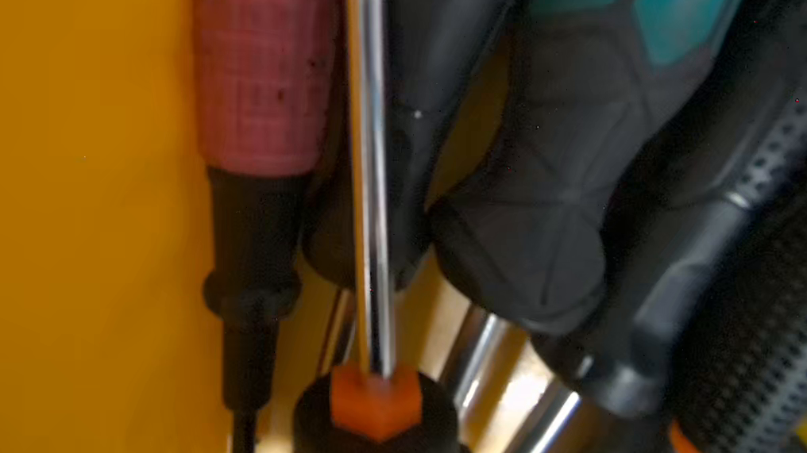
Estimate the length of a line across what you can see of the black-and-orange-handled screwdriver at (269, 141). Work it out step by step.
True size ≈ 1.8 cm
Edge pixels: (198, 139), (321, 144)
Apparent size = √((321 - 198)² + (144 - 139)²) = 123 px
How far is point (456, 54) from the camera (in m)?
0.070
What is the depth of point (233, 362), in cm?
8.5
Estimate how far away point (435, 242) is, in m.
0.080
